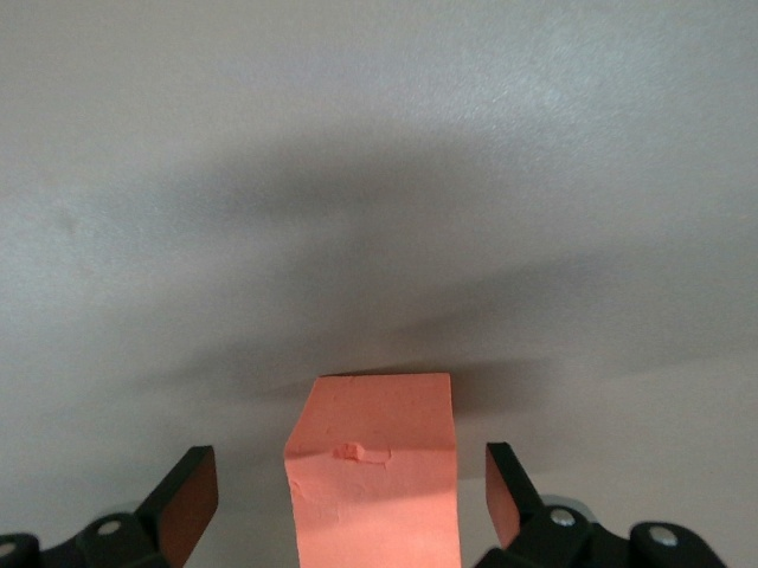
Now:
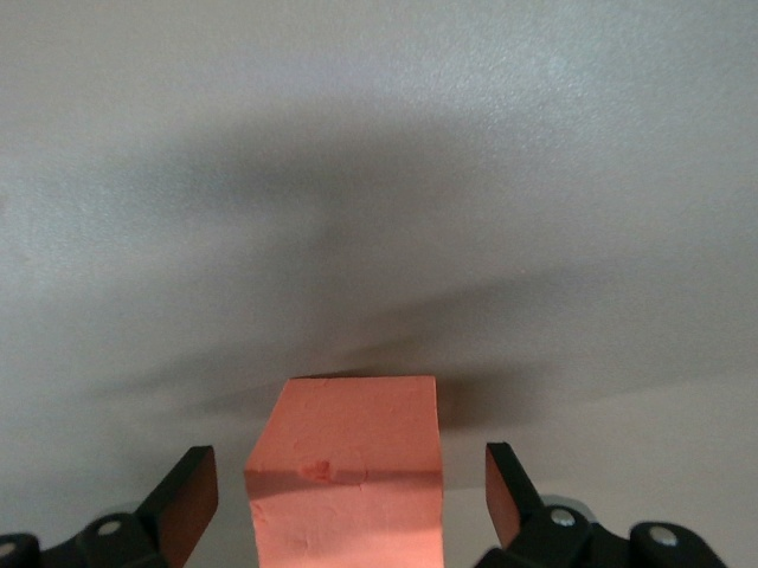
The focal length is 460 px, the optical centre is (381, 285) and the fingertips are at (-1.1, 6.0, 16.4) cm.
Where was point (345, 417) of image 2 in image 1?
[369, 408]
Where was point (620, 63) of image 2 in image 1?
[607, 94]
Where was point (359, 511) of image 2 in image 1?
[384, 488]
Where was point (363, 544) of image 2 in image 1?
[387, 518]
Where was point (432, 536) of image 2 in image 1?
[448, 510]
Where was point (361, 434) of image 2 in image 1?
[385, 422]
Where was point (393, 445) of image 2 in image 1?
[413, 431]
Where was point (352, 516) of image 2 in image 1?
[377, 492]
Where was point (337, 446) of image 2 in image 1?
[364, 431]
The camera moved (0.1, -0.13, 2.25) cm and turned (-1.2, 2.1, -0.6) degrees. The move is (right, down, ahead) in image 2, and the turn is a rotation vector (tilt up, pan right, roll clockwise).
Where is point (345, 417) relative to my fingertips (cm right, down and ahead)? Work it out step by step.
Match in image 1: (369, 408)
Lens distortion: small
With the camera's turn undone = (369, 408) rotated by (1.2, -2.1, 0.6) degrees = (351, 398)
Disparity in y = 398 - 417 = -19 px
Pixels from centre = 398 - 285 = 113 px
Depth = (focal length * move down - pixels from centre * move ahead) / disparity = (460 * (-0.13) - 113 * 2.25) / (-19) = (-59.8 - 254.25) / (-19) = -314.05 / (-19) = 16.5 cm
Right of the camera = (x - centre x) * depth / focal length = (345 - 381) * 16.5 / 460 = -1.3 cm
Down from the camera = (y - centre y) * depth / focal length = (417 - 285) * 16.5 / 460 = 4.7 cm
Offset = (right, down, depth) - fingertips = (-1.3, 4.7, 16.5) - (-1.1, 6.0, 16.4) = (-0.2, -1.3, 0.1) cm
Would the fingertips close on that exact spot? maybe
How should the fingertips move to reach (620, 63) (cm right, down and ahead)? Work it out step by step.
Match in image 1: (607, 94)
Lens distortion: small
With the camera's turn undone = (607, 94) rotated by (1.2, -2.1, 0.6) degrees = (590, 88)
Disparity in x = 590 - 620 = -30 px
Pixels from centre = 590 - 381 = 209 px
Depth = (focal length * move right - pixels from centre * move ahead) / disparity = (460 * 0.1 - 209 * 2.25) / (-30) = (46 - 470.25) / (-30) = -424.25 / (-30) = 14.1 cm
Right of the camera = (x - centre x) * depth / focal length = (620 - 381) * 14.1 / 460 = 7.3 cm
Down from the camera = (y - centre y) * depth / focal length = (63 - 285) * 14.1 / 460 = -6.8 cm
Offset = (right, down, depth) - fingertips = (7.3, -6.8, 14.1) - (-1.1, 6.0, 16.4) = (8.4, -12.8, -2.3) cm
Would the fingertips close on that exact spot? no
